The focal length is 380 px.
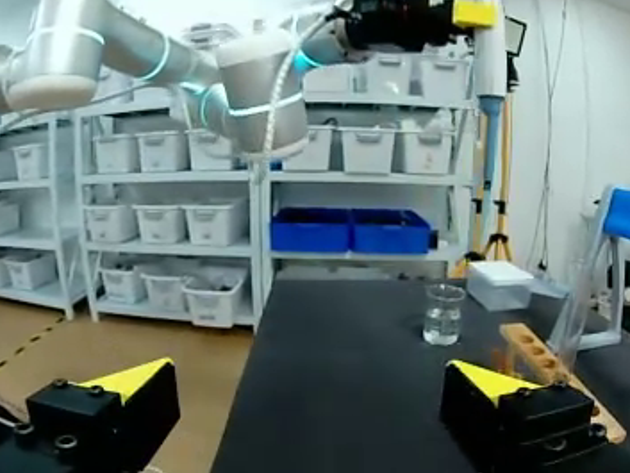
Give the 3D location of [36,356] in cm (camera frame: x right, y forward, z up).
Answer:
(-159.4, 164.7, -69.2)

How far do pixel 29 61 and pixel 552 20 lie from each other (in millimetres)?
3240

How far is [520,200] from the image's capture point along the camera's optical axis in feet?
8.036

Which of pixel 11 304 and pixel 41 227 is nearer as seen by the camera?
pixel 11 304

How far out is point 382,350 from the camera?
0.552m

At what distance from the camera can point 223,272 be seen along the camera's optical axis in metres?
2.234

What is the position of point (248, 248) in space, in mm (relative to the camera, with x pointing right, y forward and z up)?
(-360, 2039, -68)

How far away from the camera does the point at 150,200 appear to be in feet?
8.205

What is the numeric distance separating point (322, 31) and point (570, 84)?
9.392ft

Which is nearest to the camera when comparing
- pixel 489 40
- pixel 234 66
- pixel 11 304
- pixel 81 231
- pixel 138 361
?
pixel 489 40

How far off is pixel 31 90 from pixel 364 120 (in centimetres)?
208.8

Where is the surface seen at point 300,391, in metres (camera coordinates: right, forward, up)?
(-0.018, 0.450, -0.197)

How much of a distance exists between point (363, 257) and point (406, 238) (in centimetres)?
25.0

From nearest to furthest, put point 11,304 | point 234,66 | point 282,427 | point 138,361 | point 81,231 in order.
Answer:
point 282,427 < point 234,66 < point 138,361 < point 81,231 < point 11,304

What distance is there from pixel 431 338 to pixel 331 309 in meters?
0.215

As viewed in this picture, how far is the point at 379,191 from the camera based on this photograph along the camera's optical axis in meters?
2.483

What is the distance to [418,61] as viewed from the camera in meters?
1.855

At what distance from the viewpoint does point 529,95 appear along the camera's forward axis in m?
2.304

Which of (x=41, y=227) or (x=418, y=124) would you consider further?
(x=41, y=227)

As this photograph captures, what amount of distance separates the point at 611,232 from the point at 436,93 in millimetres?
1642

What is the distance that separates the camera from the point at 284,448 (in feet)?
1.127

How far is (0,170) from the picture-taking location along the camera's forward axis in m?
2.098

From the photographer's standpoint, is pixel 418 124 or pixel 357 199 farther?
pixel 357 199
